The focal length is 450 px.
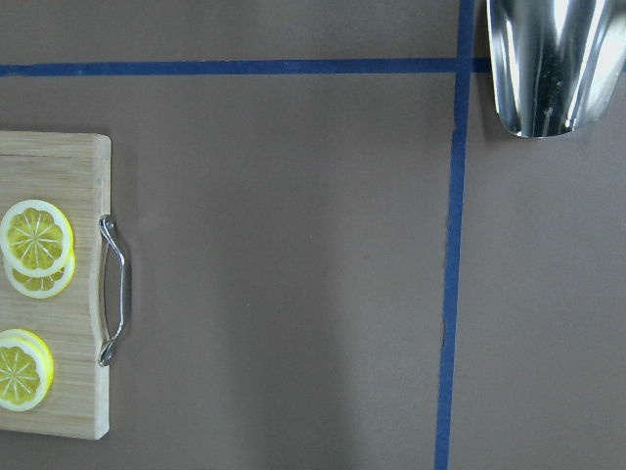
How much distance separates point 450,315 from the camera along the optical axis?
1.107 feet

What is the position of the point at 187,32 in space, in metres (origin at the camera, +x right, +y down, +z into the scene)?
(-0.096, -0.151, 0.341)

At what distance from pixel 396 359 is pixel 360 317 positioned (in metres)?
0.042

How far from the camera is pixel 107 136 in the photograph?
353mm

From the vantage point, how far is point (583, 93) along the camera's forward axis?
0.298 metres

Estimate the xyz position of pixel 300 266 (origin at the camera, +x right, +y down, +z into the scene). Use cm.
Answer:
(-1.0, 2.6, 34.7)

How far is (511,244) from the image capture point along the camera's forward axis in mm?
328

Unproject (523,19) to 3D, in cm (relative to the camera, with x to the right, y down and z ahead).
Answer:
(13.6, -13.9, 29.2)

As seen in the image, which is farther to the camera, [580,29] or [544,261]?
[544,261]

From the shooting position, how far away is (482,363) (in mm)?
338

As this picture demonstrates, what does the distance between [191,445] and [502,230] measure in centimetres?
29.8

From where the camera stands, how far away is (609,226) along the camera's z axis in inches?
12.57

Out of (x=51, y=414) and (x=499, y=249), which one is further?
(x=51, y=414)

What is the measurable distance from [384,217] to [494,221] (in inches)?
3.09

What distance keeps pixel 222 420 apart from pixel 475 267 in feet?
0.763

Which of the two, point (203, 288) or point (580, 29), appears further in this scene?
point (203, 288)

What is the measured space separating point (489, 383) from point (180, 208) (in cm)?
27.1

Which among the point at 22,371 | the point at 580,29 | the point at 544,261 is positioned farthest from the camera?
the point at 22,371

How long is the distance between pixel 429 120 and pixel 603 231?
0.146 m

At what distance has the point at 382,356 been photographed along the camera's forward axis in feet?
1.135

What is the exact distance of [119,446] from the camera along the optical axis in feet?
1.236

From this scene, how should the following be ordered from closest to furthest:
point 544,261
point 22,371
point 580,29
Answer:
point 580,29, point 544,261, point 22,371

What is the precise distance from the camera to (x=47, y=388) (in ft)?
1.162
